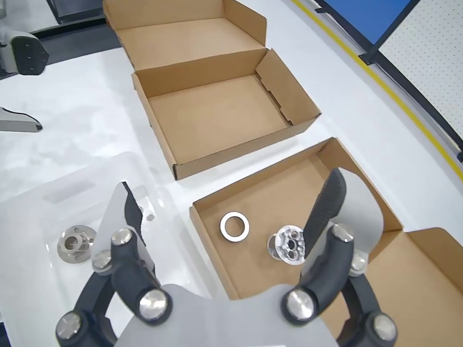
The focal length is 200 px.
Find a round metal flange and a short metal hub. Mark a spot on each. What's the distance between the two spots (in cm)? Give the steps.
Round metal flange: at (76, 242), depth ≈ 27.8 cm
Short metal hub: at (286, 246), depth ≈ 28.7 cm
Difference in the image plane ≈ 30.4 cm
Depth difference = 28.7 - 27.8 = 0.9 cm
Total distance = √(difference in the image plane² + depth difference²) = √(30.4² + 0.9²) = 30.4 cm
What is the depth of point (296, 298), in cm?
5.7
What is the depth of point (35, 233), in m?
0.273
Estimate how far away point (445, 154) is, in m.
0.607
